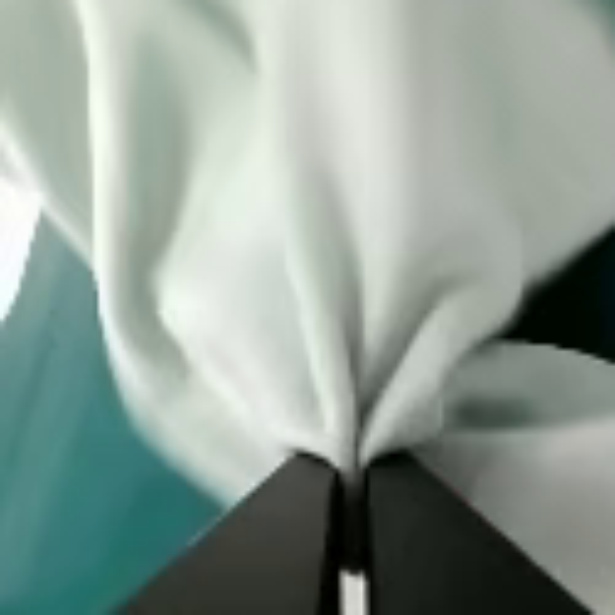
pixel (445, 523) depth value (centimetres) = 13.3
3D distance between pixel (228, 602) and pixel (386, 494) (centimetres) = 3.8
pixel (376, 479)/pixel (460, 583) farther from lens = pixel (376, 479)
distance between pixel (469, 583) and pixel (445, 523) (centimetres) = 1.6
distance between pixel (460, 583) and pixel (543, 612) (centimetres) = 1.0
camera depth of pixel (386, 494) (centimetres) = 14.5
